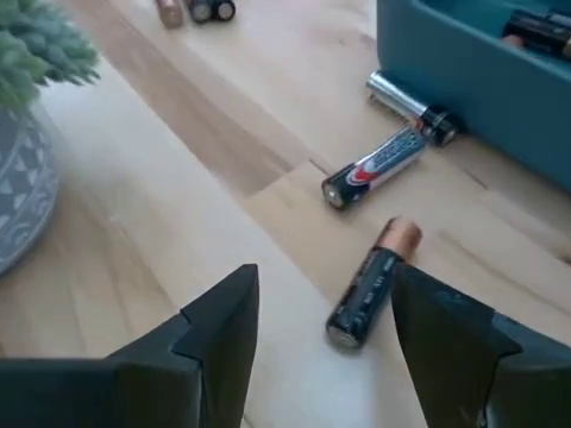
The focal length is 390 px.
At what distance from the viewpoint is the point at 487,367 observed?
0.204ft

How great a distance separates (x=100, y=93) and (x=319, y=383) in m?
0.19

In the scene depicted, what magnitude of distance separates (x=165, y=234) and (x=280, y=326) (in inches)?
2.40

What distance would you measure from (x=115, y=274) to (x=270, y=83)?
0.421ft

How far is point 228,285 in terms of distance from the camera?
0.289ft

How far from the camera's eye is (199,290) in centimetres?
14.3

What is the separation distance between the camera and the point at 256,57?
0.23 meters

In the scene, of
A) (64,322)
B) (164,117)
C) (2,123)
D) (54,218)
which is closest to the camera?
(2,123)

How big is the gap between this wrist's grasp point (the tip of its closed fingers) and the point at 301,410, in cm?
4.3

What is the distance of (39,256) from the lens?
15.4 cm

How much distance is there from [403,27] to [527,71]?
5.7 centimetres

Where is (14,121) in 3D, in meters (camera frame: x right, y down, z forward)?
(-0.084, -0.029, 0.120)

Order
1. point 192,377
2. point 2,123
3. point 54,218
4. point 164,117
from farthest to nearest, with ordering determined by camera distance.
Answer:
point 164,117, point 54,218, point 2,123, point 192,377

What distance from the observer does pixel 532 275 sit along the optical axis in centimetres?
14.1

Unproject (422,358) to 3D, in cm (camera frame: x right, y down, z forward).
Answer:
(3.0, 3.2, 8.4)

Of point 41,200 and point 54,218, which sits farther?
point 54,218

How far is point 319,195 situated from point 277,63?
0.327 ft

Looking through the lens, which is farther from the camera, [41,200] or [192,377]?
[41,200]

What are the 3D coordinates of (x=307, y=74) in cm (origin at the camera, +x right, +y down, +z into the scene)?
(1.2, -7.8, 21.7)

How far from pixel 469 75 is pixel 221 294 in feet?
0.43

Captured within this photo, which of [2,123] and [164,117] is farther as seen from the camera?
[164,117]

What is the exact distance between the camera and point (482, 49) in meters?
0.14

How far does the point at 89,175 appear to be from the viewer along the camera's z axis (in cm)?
17.9

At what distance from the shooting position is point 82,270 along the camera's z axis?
0.15 m

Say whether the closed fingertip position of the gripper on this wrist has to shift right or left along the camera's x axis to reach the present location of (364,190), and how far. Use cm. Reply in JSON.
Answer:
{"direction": "right", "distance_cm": 2.1}

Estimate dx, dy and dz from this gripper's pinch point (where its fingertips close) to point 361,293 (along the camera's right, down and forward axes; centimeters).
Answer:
(1.5, 0.7, 2.1)

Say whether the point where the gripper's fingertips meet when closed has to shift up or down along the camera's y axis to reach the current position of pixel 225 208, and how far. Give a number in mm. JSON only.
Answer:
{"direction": "up", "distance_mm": 22}
